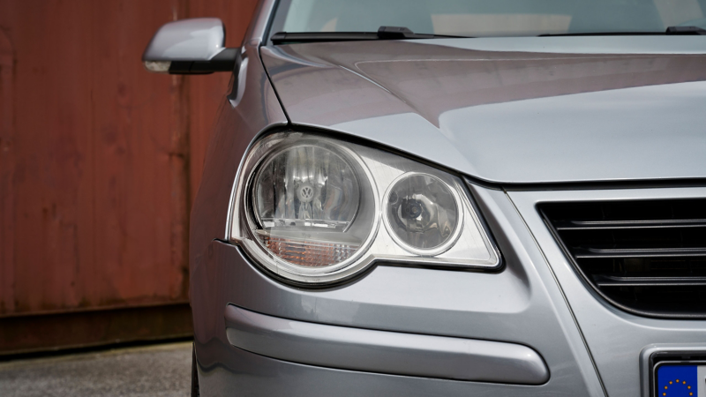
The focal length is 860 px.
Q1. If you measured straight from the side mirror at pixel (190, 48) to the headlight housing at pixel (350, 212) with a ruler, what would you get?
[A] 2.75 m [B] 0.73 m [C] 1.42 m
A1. [B]

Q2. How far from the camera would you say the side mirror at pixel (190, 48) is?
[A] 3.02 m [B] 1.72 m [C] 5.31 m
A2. [B]

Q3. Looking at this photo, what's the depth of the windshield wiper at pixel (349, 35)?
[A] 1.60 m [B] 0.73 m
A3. [A]

